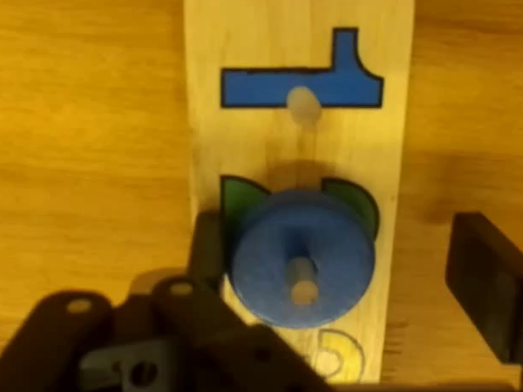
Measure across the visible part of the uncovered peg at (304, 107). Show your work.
True size ≈ 1.2 cm
Opposite edges: (294, 87), (314, 127)
Apparent size = √((314 - 294)² + (127 - 87)²) = 45 px
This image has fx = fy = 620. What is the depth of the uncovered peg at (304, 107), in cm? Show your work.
Depth = focal length · true size / apparent size = 620 · 1.2 / 45 = 16.5 cm
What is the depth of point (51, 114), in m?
0.166
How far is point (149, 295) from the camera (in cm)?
12.5
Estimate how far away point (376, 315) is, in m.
0.184
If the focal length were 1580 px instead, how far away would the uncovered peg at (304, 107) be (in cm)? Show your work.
Depth = focal length · true size / apparent size = 1580 · 1.2 / 45 = 42.1 cm
